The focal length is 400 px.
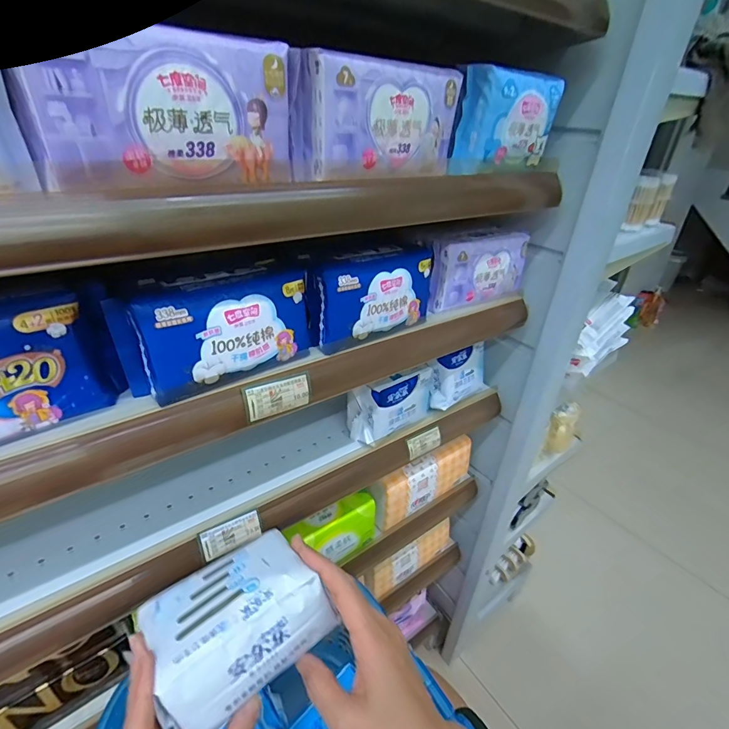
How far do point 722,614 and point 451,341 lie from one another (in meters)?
1.440

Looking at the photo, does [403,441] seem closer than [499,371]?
Yes

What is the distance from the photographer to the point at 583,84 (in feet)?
1.509

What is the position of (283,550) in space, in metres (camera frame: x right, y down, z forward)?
(-0.067, 0.154, 0.336)

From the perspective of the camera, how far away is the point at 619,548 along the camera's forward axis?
4.923 ft

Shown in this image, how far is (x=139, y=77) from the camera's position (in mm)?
220

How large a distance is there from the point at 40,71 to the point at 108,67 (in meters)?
0.030

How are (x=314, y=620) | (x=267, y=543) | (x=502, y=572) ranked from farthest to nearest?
(x=502, y=572) > (x=267, y=543) > (x=314, y=620)

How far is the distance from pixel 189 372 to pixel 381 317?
19.4cm

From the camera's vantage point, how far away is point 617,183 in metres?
0.471

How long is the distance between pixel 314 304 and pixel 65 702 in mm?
480

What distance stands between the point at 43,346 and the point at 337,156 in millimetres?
247

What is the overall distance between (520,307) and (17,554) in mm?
643

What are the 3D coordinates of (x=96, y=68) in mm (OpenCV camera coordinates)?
(-138, -153, 208)

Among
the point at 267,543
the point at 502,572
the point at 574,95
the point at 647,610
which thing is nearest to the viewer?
the point at 267,543

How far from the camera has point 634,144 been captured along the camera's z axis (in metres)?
0.436

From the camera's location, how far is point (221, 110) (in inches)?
9.82

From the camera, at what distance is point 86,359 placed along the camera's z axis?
0.292 meters

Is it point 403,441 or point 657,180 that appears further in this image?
point 657,180

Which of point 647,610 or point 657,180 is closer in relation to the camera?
point 657,180

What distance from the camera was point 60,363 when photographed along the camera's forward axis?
0.910ft

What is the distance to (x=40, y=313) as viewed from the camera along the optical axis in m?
0.262

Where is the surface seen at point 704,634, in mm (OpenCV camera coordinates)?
(1090, 865, 1298)
